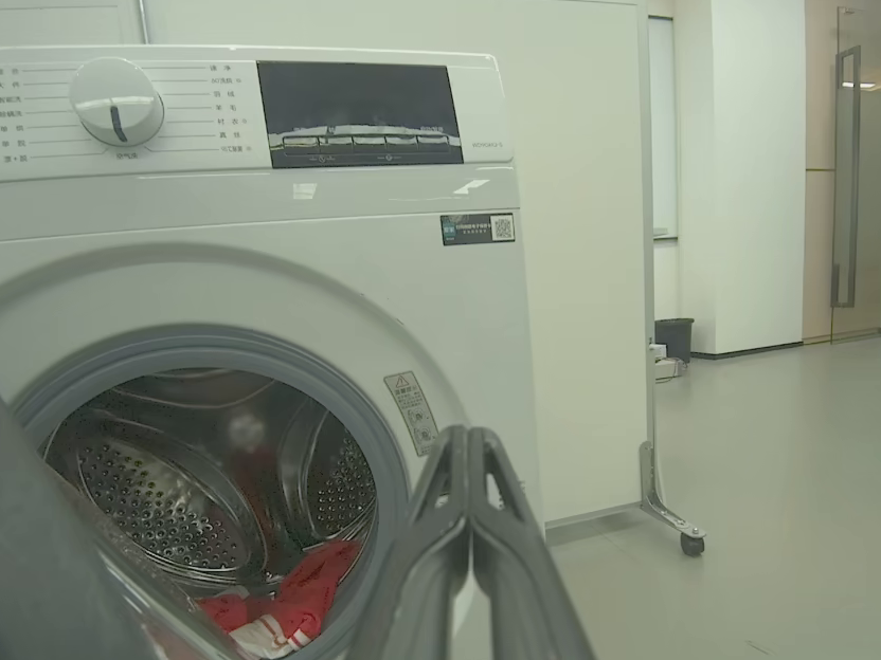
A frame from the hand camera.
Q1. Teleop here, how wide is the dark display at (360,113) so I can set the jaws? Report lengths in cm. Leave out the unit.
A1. 8

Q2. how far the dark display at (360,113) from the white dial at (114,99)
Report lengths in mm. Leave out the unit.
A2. 167

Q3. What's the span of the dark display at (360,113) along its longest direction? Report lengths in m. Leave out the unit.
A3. 0.14

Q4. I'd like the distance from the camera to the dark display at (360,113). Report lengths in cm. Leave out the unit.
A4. 39

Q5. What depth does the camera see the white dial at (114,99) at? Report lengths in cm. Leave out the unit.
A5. 34

